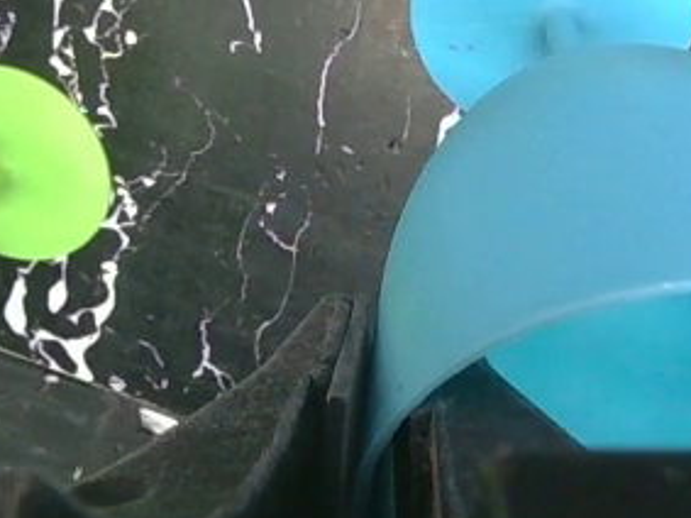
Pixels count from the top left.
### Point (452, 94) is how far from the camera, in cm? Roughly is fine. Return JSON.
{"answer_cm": 25}

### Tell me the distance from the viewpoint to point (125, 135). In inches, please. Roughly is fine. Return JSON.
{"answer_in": 13}

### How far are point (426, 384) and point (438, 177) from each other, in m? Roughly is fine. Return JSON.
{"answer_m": 0.04}

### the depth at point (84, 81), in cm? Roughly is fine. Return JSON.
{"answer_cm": 33}

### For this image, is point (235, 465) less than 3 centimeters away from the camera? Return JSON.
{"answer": false}

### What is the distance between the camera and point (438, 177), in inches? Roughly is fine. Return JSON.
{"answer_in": 5}

